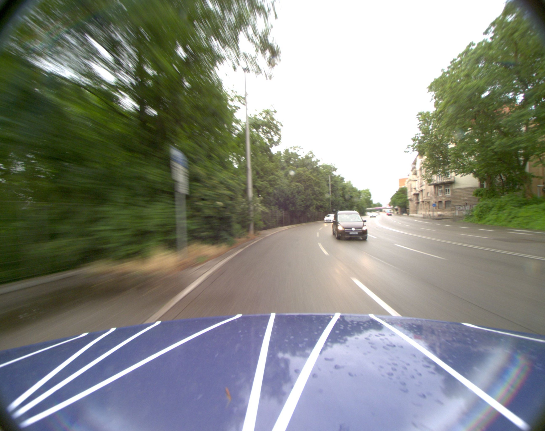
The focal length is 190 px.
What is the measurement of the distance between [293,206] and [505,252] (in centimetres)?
1974

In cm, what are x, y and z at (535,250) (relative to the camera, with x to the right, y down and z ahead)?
(1129, 140, 826)

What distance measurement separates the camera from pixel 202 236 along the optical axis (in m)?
7.32

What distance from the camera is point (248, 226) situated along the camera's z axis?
13.1m

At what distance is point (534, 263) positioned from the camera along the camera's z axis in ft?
20.2

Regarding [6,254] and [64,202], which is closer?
[6,254]

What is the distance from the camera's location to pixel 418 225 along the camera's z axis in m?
24.3

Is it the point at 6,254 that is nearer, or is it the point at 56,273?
the point at 6,254

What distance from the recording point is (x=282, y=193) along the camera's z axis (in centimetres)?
2478

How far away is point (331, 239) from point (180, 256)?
9435 mm

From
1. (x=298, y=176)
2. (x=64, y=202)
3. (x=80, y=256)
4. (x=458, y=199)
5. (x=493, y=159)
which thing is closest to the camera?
(x=80, y=256)

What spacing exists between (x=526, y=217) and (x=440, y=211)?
3052 centimetres

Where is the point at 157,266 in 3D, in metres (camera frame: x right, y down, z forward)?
(-3.28, 1.37, 5.38)

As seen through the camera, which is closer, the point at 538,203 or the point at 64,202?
the point at 64,202

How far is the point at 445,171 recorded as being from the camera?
35.8 meters

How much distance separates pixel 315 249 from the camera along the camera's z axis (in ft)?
30.4

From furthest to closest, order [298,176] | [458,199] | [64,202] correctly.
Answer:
[458,199] → [298,176] → [64,202]

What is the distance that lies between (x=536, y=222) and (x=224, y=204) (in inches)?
1019

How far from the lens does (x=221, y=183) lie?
7.59 meters

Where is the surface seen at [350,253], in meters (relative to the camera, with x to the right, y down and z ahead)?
(3.32, 1.53, 8.23)

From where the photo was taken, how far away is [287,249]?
9.51 meters

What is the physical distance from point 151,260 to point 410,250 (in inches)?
406

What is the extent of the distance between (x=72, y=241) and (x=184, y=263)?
12.9 feet
